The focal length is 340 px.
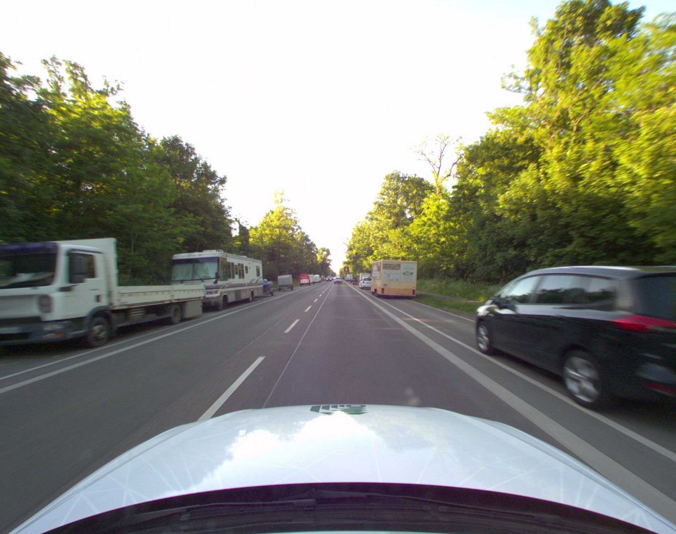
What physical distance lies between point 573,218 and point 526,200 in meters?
2.81

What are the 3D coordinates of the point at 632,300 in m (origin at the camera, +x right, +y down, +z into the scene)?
(3.07, 0.35, 3.60)

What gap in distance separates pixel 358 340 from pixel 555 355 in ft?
14.2

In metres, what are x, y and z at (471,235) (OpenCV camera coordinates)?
(9.13, -2.15, 23.64)

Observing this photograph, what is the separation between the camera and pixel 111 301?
907 centimetres

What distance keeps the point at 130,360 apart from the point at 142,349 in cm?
118

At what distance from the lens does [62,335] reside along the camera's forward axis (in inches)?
291

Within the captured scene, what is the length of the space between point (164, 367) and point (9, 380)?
2470mm

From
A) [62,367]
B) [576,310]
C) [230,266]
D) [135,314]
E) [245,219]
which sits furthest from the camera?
[245,219]

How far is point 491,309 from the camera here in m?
6.40

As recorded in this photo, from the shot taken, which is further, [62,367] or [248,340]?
[248,340]

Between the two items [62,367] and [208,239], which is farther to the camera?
[208,239]

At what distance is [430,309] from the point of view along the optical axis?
1546 centimetres

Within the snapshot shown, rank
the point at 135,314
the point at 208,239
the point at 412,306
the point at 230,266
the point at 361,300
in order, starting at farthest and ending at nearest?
the point at 208,239
the point at 361,300
the point at 230,266
the point at 412,306
the point at 135,314

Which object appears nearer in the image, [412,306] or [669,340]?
[669,340]

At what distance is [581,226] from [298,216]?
6465 cm

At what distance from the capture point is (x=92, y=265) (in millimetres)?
8672

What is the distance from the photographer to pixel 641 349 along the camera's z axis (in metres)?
3.39

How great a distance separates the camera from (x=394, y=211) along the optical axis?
63859 millimetres

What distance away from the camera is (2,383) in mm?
5459

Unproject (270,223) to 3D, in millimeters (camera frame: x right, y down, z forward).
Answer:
(-14588, -9104, 73147)

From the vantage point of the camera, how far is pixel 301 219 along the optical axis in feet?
253

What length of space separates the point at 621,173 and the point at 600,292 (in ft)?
41.8
